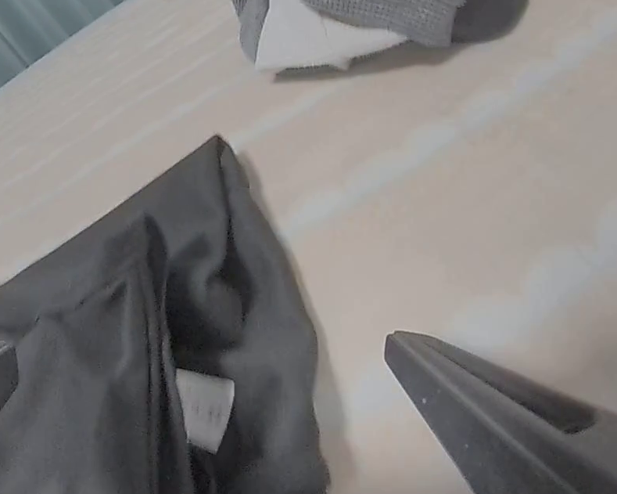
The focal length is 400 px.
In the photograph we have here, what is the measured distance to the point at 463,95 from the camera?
176mm

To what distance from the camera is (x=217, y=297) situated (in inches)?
5.44

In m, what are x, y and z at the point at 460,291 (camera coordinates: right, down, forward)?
(0.047, 0.015, 0.131)

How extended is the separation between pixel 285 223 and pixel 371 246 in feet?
0.131

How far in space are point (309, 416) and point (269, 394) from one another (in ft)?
0.045

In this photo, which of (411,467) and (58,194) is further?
(58,194)

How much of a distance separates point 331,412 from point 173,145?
0.629 feet

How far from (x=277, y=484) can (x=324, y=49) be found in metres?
0.195

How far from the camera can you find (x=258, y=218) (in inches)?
6.49

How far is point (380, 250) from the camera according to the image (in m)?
0.150

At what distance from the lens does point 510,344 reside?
0.117 meters

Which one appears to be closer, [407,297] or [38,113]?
[407,297]

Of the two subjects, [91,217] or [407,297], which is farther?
[91,217]

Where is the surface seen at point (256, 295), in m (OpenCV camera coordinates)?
(-0.018, 0.017, 0.145)

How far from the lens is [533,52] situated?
17.3 centimetres

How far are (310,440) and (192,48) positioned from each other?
361 mm

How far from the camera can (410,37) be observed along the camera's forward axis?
0.179m

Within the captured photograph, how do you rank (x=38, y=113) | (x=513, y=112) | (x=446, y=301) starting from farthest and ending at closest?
1. (x=38, y=113)
2. (x=513, y=112)
3. (x=446, y=301)

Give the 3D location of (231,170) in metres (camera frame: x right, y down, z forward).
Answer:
(-0.035, -0.034, 0.181)

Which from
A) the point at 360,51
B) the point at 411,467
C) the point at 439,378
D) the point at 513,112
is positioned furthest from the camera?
the point at 360,51

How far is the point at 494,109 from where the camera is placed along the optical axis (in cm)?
16.5

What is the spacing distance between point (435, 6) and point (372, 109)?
0.057 m

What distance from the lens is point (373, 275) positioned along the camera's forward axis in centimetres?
14.6
